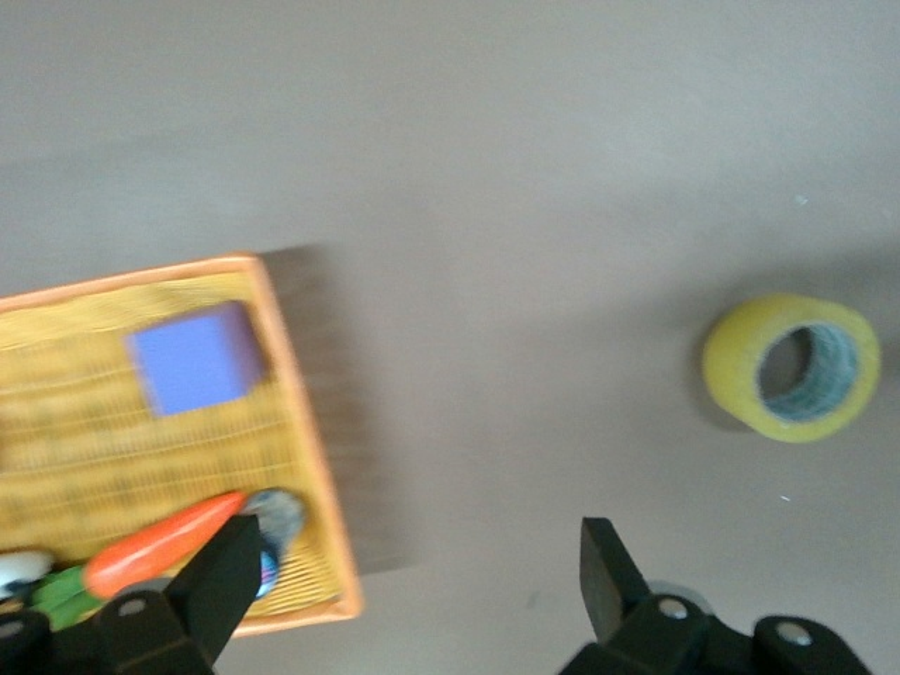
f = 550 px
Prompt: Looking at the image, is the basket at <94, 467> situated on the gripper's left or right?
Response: left

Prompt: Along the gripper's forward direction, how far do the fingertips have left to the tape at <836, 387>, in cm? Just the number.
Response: 25.1

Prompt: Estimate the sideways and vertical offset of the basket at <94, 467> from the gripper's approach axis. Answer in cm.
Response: 28.7 to the left and 6.5 down

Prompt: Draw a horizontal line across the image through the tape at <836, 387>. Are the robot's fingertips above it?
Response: no

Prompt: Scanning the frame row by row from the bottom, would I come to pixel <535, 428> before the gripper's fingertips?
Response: no

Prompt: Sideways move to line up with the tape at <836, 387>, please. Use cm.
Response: 30.2 to the right

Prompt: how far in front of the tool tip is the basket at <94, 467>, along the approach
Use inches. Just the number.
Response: 10.9

